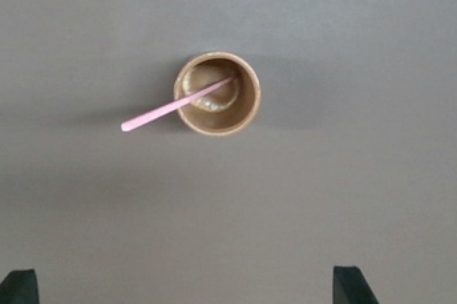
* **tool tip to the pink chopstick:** 0.353m
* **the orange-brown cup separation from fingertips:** 0.413m
